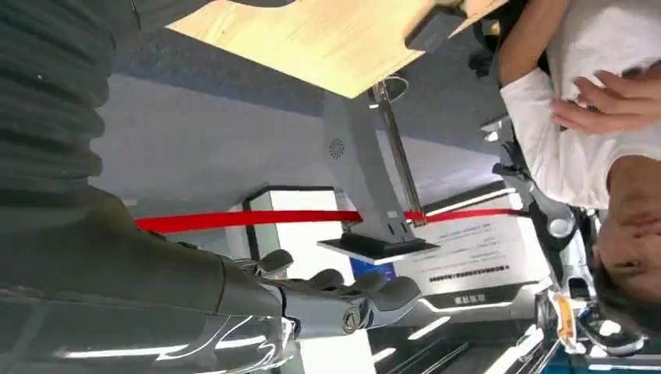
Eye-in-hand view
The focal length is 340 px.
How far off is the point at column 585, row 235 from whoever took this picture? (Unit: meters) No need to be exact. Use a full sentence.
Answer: The distance from the camera to the point at column 585, row 235 is 1.57 m.
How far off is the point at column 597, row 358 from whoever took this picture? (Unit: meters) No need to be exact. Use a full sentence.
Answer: The distance from the camera to the point at column 597, row 358 is 3.64 m.
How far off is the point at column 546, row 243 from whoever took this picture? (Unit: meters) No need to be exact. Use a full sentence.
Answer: The distance from the camera to the point at column 546, row 243 is 1.61 m.
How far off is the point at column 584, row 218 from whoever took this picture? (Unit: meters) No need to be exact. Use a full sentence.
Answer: The distance from the camera to the point at column 584, row 218 is 1.59 m.
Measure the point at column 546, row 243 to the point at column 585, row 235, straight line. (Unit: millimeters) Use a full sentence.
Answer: A string stretched from the point at column 546, row 243 to the point at column 585, row 235 would measure 174 mm.
